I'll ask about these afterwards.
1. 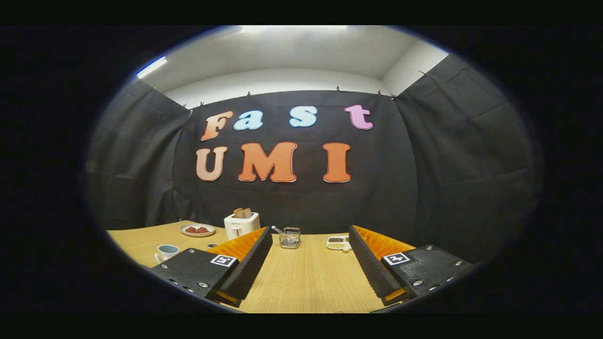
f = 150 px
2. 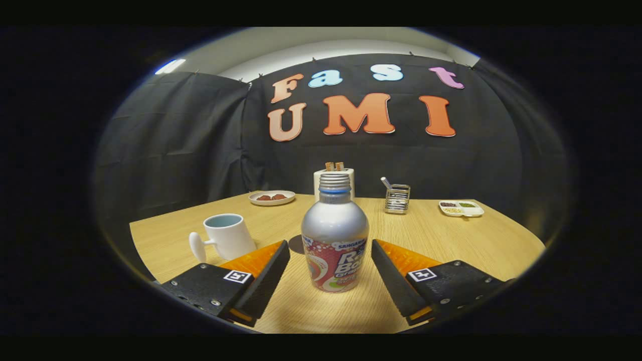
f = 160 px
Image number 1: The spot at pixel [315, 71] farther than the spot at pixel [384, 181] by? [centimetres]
58.5 cm
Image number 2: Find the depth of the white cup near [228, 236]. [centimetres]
21.5 cm
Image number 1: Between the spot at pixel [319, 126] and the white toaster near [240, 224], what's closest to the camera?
the white toaster near [240, 224]
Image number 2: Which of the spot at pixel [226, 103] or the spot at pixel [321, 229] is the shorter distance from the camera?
the spot at pixel [321, 229]
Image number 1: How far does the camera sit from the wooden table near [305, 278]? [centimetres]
36.6 cm
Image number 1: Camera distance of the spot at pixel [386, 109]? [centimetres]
91.3 cm
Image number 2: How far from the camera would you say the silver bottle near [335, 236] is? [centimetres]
13.9 cm
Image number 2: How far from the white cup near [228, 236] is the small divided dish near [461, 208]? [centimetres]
68.1 cm
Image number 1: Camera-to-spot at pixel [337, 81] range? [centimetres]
143.9 cm
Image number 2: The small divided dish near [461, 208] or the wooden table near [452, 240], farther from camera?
the small divided dish
